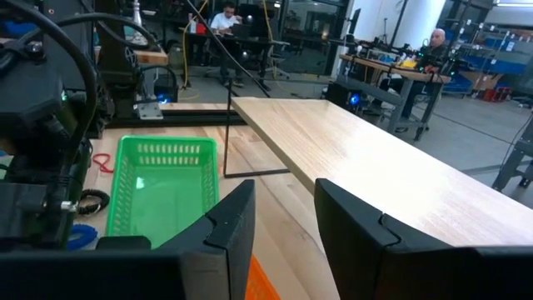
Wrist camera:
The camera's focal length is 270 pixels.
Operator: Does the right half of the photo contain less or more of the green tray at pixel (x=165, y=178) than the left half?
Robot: Less.
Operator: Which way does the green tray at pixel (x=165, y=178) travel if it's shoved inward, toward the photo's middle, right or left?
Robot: Right.
